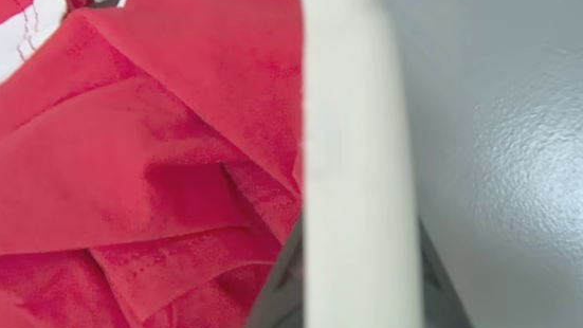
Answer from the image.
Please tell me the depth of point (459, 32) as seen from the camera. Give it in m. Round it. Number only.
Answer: 0.19
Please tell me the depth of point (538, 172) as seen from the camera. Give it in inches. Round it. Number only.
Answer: 7
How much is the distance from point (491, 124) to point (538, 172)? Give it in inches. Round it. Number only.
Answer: 1
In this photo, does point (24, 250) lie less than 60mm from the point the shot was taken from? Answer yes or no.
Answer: No.
